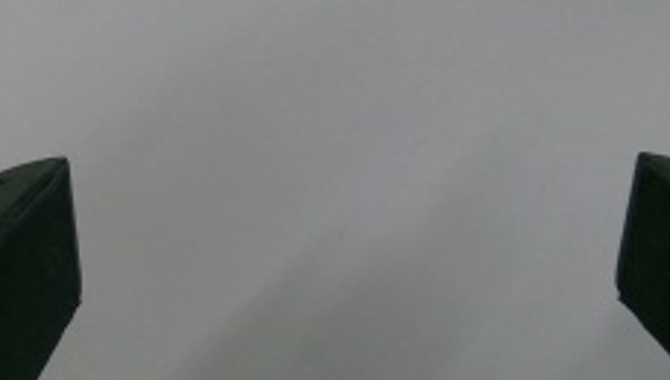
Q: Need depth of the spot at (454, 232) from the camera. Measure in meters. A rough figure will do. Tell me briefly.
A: The depth of the spot at (454, 232) is 0.15 m.
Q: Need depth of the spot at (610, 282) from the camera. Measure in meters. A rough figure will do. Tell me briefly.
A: The depth of the spot at (610, 282) is 0.14 m.
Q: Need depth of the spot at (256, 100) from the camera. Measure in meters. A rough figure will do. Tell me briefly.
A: The depth of the spot at (256, 100) is 0.17 m.
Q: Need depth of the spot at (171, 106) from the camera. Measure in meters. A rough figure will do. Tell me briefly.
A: The depth of the spot at (171, 106) is 0.17 m.
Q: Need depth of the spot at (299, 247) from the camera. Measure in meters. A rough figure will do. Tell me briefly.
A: The depth of the spot at (299, 247) is 0.15 m.
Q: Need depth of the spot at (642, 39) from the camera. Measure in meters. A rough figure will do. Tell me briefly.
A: The depth of the spot at (642, 39) is 0.17 m.
